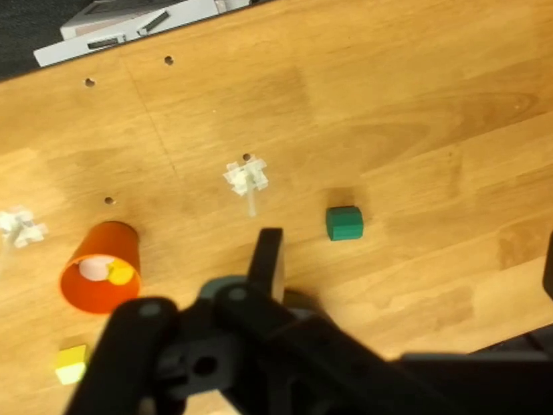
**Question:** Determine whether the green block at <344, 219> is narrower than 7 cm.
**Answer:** Yes

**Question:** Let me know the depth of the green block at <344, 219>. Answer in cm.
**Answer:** 57.1 cm

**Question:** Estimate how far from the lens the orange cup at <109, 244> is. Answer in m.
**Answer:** 0.507 m

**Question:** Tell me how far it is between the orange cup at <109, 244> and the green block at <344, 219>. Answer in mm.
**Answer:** 255 mm

